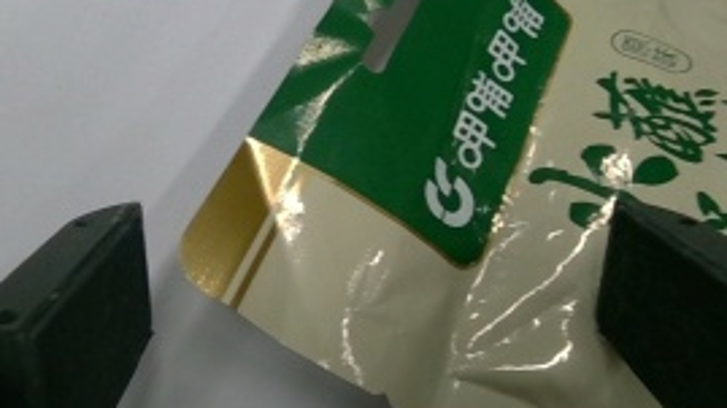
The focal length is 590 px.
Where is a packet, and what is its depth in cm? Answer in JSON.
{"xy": [536, 74], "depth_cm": 12.7}
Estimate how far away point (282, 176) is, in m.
0.098
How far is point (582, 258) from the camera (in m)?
0.106
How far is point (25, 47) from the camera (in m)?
0.131
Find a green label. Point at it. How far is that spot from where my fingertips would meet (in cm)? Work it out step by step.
Where the fingertips would meet: pixel (361, 238), depth ≈ 11.4 cm
Green label: pixel (409, 125), depth ≈ 11.0 cm
Ahead = object depth - fingertip depth = 11.0 - 11.4 = -0.4 cm
Right of the fingertips ≈ 0.9 cm
Down from the fingertips ≈ -2.1 cm
Total distance = sqrt(ahead^2 + right^2 + down^2) = sqrt((-0.4)^2 + 0.9^2 + (-2.1)^2) = 2.3 cm
